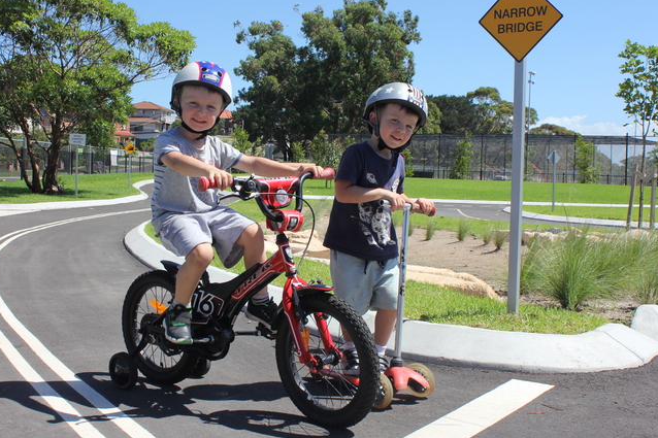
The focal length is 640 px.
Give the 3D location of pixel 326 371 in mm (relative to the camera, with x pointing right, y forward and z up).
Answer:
(-16, 3682, -866)

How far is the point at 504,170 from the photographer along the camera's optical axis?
52023mm

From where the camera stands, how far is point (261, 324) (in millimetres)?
3936

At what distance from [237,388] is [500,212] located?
19864 mm

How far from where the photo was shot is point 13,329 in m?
5.69

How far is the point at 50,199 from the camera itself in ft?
78.8

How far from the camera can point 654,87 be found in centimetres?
1658

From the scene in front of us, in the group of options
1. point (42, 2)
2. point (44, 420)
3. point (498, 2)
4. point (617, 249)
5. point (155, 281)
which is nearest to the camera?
point (44, 420)

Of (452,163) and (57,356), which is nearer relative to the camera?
(57,356)

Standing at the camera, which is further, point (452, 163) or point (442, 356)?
point (452, 163)

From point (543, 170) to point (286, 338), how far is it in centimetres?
4980

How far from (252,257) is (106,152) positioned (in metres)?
51.2

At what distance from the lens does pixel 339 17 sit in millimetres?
57453

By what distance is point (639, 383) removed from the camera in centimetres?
460

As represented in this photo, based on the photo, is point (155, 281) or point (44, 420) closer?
point (44, 420)

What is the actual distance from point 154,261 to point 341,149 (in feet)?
104

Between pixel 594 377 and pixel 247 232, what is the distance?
2.72 m

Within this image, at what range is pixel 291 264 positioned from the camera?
144 inches

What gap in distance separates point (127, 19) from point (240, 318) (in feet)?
72.3

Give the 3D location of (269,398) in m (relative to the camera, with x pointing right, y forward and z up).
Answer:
(-0.39, 4.19, -1.16)

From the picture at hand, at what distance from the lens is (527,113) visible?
66.3 meters

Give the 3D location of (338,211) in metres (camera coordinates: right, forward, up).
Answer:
(0.06, 4.20, 0.05)

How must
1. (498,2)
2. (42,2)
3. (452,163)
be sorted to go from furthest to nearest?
1. (452,163)
2. (42,2)
3. (498,2)
